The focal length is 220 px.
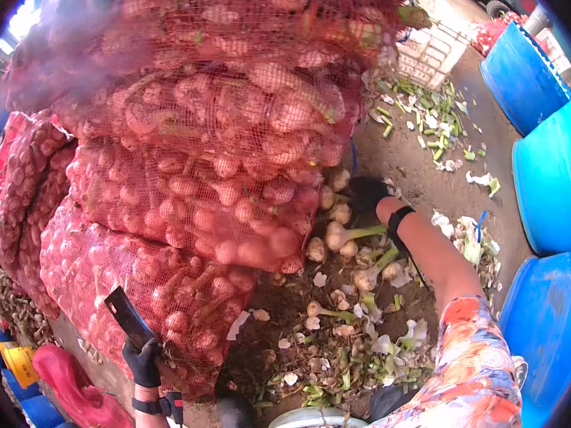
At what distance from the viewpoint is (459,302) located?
0.195 meters

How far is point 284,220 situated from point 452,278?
1.026 ft

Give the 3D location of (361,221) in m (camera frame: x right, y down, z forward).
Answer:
(0.182, 0.017, 0.499)

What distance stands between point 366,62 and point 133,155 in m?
0.444

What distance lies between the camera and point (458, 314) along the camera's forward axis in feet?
0.599

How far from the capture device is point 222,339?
1.221 ft

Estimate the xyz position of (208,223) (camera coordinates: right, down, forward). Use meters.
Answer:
(-0.141, 0.016, 0.383)

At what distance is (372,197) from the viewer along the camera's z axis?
1.685ft

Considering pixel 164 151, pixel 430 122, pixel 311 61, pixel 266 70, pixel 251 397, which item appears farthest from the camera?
pixel 430 122

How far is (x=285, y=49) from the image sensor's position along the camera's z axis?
0.474 ft

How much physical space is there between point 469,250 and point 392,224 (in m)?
0.295

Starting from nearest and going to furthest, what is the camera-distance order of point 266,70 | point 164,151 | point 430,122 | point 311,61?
point 311,61 < point 266,70 < point 164,151 < point 430,122

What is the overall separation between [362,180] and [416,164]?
0.616 ft

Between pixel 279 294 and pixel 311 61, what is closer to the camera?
pixel 311 61

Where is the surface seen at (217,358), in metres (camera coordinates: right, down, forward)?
(-0.135, 0.291, 0.355)

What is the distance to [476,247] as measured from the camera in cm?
41.0

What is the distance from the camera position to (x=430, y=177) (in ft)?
1.707

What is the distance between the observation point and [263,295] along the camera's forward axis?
0.479m

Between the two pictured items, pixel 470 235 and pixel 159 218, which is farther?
pixel 470 235

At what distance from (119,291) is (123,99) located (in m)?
0.313

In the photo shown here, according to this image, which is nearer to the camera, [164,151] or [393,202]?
[164,151]

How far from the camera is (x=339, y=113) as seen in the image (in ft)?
0.774

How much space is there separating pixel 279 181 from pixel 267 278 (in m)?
0.230
